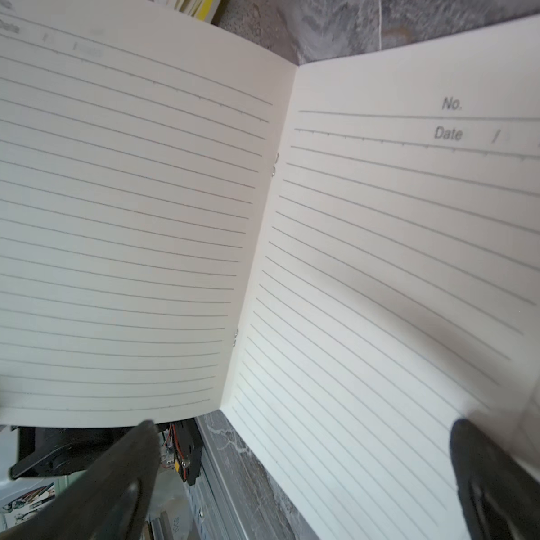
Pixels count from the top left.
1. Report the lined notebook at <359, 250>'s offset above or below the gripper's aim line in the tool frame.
3.5 centimeters up
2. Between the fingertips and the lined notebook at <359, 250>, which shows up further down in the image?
the fingertips
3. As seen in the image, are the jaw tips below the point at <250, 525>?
no
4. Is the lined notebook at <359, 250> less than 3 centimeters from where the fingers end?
no
